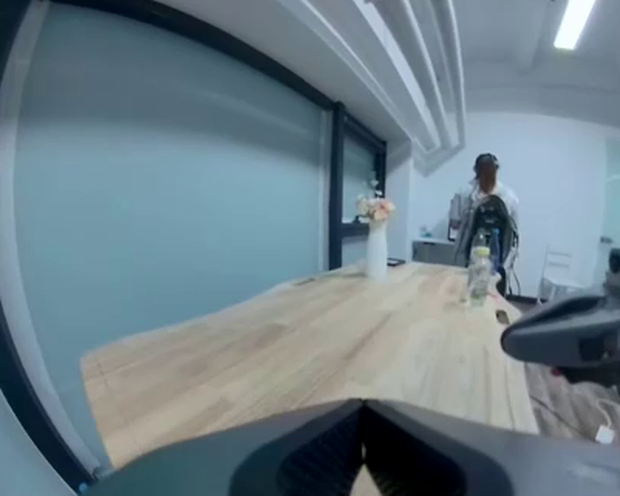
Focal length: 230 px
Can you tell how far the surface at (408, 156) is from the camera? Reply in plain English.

I'd say 235.3 cm.

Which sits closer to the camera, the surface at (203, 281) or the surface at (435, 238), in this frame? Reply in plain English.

Closer: the surface at (203, 281)

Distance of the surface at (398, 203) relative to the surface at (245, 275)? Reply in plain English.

About 190.3 cm, straight-line.

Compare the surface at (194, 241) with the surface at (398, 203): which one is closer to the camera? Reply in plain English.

The surface at (194, 241).

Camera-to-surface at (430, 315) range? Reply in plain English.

Approximately 52.8 cm.

